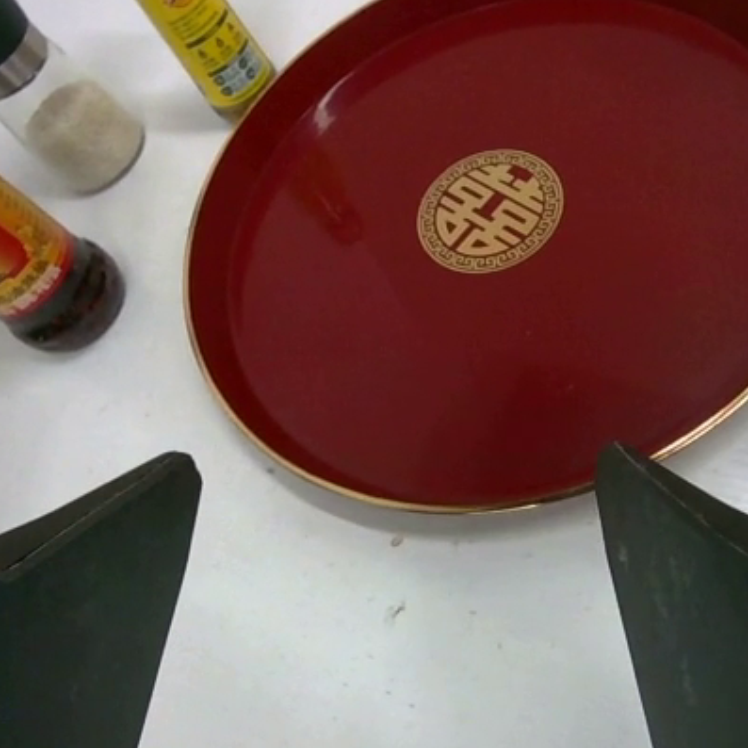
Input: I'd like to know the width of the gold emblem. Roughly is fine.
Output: 69 mm.
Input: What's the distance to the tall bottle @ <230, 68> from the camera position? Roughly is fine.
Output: 405 mm.
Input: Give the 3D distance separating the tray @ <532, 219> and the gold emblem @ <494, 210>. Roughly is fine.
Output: 20 mm.
